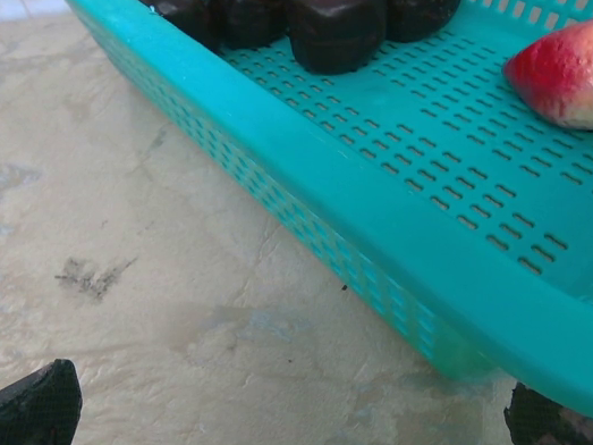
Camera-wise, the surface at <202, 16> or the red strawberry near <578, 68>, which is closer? the red strawberry near <578, 68>
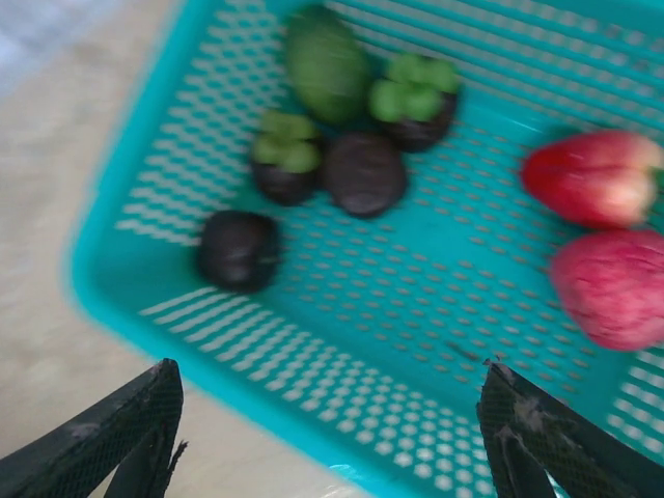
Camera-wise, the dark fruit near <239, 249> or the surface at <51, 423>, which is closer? the dark fruit near <239, 249>
